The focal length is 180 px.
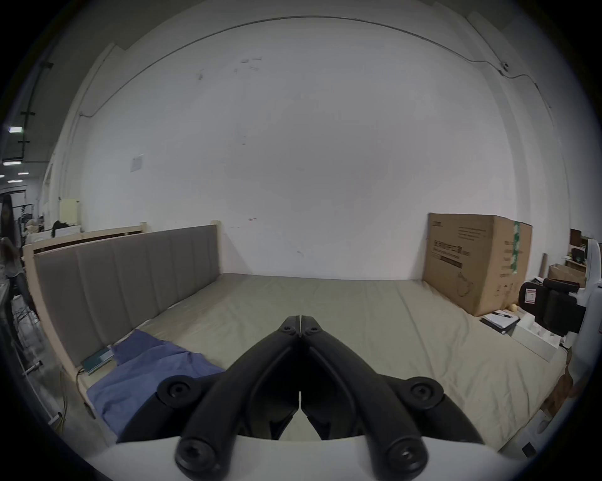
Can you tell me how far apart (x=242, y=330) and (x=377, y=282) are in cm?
89.1

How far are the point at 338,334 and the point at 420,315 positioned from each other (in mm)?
415

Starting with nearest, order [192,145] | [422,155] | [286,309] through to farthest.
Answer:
[286,309], [422,155], [192,145]

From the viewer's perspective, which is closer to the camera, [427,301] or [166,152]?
[427,301]

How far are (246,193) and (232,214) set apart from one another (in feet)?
0.58

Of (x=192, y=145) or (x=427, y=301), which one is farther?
(x=192, y=145)

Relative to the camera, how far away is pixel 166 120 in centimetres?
112.2

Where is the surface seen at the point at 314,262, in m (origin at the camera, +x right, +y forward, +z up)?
(0.087, 1.195, -0.146)

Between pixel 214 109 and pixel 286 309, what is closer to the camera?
pixel 286 309

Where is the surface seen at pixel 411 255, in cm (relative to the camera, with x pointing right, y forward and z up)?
(79.2, 113.0, -9.9)

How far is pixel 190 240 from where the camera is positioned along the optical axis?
0.86 metres

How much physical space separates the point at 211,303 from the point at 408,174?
1.45 metres

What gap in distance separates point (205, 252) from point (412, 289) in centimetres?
130.5

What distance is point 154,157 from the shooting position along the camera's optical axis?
1.18 metres

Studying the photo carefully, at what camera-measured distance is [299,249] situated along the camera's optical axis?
3.910 feet

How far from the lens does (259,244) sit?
3.972 ft

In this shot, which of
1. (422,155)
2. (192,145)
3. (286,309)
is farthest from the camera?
(192,145)

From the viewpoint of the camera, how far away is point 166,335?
462mm

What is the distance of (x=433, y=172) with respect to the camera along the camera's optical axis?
1019 mm

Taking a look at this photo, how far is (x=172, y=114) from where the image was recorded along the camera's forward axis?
110.8cm

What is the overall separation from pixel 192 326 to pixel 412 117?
72.56 inches

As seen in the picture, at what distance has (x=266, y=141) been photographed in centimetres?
110.2

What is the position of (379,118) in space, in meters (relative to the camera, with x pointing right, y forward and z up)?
(0.562, 1.006, 0.883)
